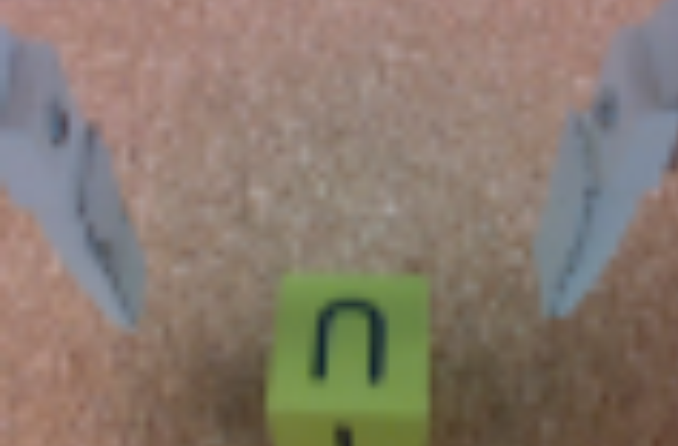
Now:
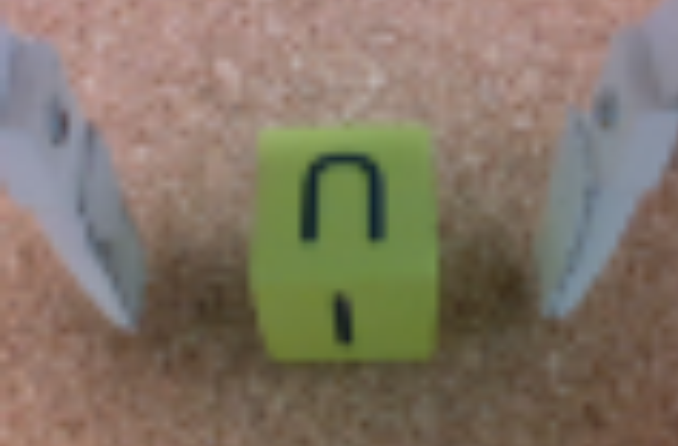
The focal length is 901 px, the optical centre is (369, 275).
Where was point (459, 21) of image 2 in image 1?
[467, 158]
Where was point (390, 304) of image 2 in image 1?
[386, 431]
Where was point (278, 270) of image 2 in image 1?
[291, 399]
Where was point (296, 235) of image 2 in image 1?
[307, 369]
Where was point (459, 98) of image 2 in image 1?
[462, 231]
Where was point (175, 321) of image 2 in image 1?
[201, 425]
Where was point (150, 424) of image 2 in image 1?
out of view
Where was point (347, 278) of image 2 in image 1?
[349, 415]
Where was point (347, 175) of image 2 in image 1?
[353, 321]
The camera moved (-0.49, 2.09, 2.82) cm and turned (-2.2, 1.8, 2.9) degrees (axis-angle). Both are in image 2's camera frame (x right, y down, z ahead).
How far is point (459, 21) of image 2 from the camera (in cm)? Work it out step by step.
Same point in image 1: (467, 158)
Lens distortion: small
Without the rotation = (467, 158) rotated by (2.2, -1.8, -2.9) degrees = (432, 119)
Disparity in y = 119 - 21 = 98 px
Pixels from centre = 119 - 275 = -156 px
Depth = (focal length * move down - pixels from centre * move ahead) / disparity = (901 * 2.09 - (-156) * 2.82) / 98 = (1883.09 - (-439.92)) / 98 = 2323.01 / 98 = 23.7 cm
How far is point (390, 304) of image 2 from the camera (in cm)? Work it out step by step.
Same point in image 1: (386, 431)
Lens distortion: small
Without the rotation = (386, 431) rotated by (2.2, -1.8, -2.9) degrees = (365, 395)
Disparity in y = 395 - 304 = 91 px
Pixels from centre = 395 - 275 = 120 px
Depth = (focal length * move down - pixels from centre * move ahead) / disparity = (901 * 2.09 - 120 * 2.82) / 91 = (1883.09 - 338.4) / 91 = 1544.69 / 91 = 17.0 cm
